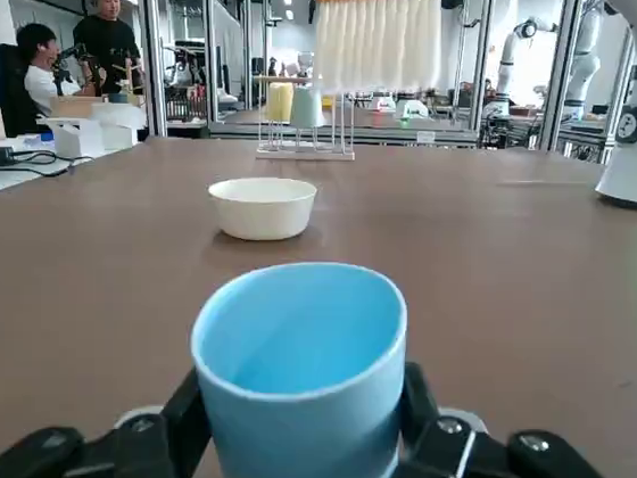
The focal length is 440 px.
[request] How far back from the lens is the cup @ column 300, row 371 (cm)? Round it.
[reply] 18 cm.
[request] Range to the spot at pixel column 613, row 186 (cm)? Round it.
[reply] Approximately 67 cm.
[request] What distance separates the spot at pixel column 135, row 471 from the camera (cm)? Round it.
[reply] Looks like 8 cm.
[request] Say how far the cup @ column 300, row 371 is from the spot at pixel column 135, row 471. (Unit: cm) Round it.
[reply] Around 10 cm, point to point.
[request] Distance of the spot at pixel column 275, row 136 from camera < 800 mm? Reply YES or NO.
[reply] NO.
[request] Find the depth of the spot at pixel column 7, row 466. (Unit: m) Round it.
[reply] Approximately 0.09 m.
